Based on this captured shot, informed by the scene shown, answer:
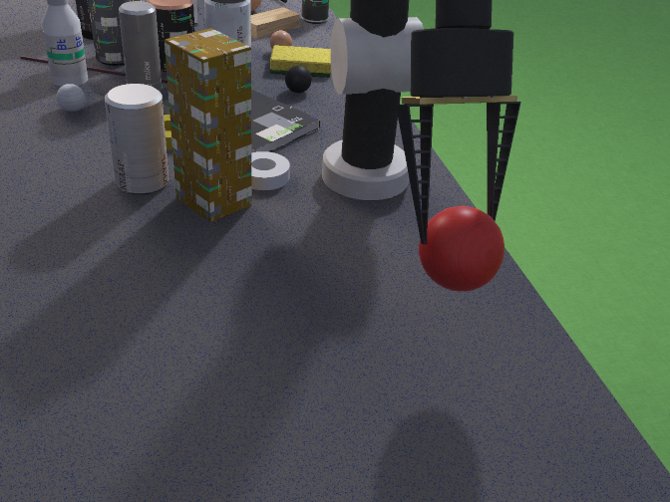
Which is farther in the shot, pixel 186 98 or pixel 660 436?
pixel 660 436

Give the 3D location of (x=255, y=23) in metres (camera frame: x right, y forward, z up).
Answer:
(-0.146, 1.370, 0.419)

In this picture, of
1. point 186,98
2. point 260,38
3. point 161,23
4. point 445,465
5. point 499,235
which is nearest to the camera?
point 445,465

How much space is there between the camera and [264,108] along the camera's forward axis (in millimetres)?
1111

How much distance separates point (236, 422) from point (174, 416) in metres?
0.054

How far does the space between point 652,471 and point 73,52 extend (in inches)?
38.26

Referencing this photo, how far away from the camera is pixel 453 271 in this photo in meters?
0.652

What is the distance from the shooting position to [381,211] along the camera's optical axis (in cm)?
92.8

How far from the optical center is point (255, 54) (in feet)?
4.323

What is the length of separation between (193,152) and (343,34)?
0.217 meters

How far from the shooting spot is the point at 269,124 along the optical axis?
42.11 inches

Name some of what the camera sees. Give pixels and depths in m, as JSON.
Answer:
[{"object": "can", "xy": [141, 44], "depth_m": 1.095}, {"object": "box", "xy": [210, 122], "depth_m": 0.812}, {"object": "block", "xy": [273, 22], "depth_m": 1.388}]

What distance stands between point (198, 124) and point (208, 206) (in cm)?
10.3

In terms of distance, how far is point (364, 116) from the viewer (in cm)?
90.0

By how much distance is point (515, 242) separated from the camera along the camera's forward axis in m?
2.556

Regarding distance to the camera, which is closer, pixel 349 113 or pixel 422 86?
pixel 422 86

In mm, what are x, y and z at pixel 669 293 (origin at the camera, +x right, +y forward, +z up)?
(1069, 2378, -135)

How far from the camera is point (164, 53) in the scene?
120.8 centimetres
